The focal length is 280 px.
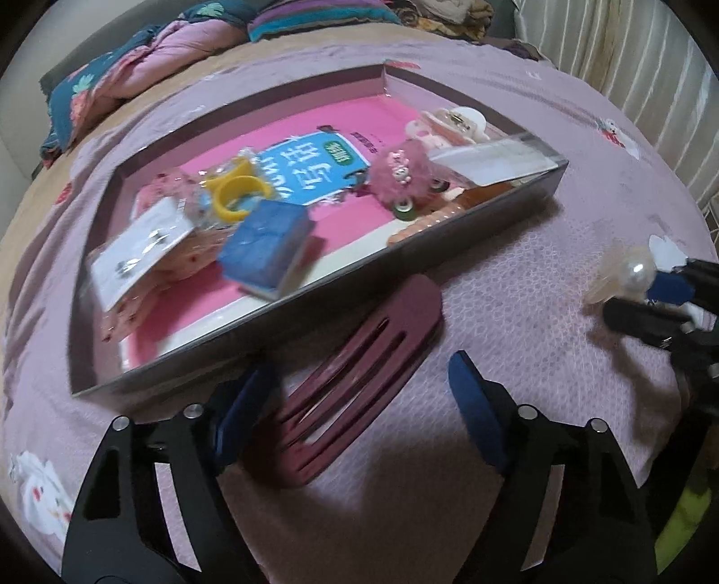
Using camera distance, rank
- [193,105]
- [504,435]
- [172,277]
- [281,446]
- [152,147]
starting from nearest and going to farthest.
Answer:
1. [504,435]
2. [281,446]
3. [172,277]
4. [152,147]
5. [193,105]

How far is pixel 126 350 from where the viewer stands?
11.5 centimetres

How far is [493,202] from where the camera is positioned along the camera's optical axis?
108 mm

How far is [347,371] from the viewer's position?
108 millimetres

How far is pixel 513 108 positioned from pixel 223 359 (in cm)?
35.8

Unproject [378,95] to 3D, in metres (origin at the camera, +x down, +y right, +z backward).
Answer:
(-0.209, 0.021, -0.250)

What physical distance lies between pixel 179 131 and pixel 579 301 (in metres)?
0.34

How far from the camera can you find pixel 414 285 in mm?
105

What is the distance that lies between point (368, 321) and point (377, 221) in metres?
0.06

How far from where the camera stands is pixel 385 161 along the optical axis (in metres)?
0.13

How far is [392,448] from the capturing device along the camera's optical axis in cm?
9.5

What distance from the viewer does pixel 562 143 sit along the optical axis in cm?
20.0

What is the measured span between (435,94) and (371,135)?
81 mm

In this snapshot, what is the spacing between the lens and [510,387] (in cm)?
10.3

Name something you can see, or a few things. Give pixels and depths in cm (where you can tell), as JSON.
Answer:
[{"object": "maroon hair clip", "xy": [359, 382], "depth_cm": 10.5}, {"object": "yellow ring", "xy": [237, 192]}, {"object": "blue case", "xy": [265, 247], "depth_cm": 11.2}, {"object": "pink floor", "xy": [350, 233], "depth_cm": 14.5}]

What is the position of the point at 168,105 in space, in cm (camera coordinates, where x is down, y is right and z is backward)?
(-31.4, -33.1, -31.6)

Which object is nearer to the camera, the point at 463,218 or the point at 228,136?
the point at 463,218

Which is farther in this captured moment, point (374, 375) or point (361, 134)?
point (361, 134)
